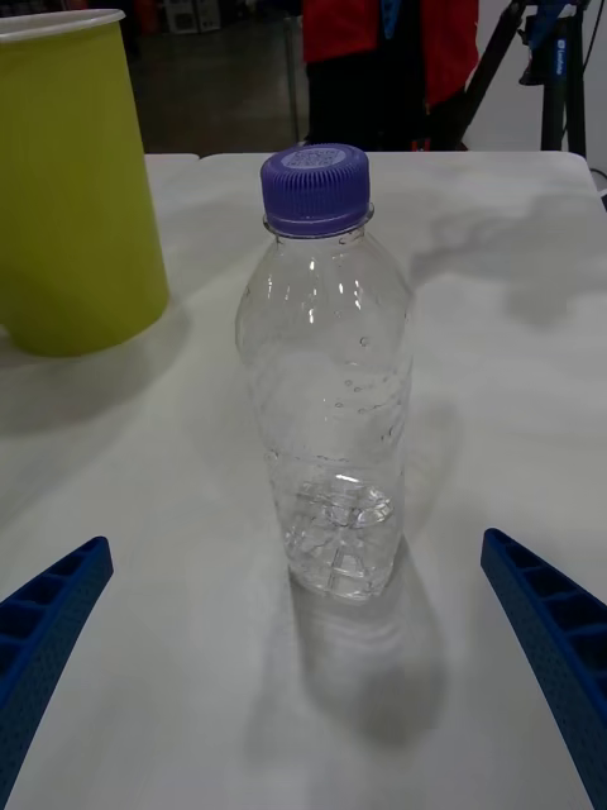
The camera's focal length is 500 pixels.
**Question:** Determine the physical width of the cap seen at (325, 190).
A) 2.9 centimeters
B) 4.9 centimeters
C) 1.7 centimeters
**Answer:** A) 2.9 centimeters

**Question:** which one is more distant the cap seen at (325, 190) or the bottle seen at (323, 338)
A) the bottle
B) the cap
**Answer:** A) the bottle

